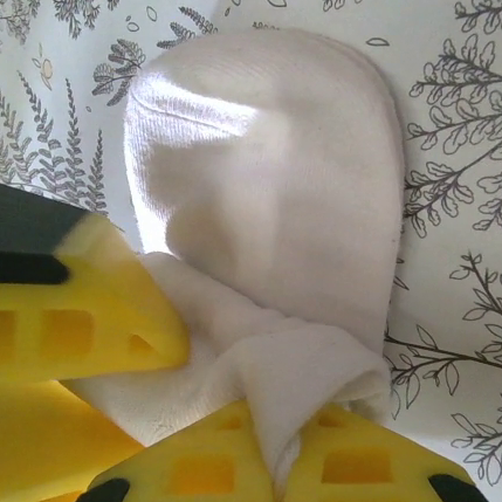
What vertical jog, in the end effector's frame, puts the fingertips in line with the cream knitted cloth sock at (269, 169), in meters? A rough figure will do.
Up: 0.04 metres.
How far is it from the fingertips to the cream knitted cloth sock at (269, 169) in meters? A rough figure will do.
0.06 metres.
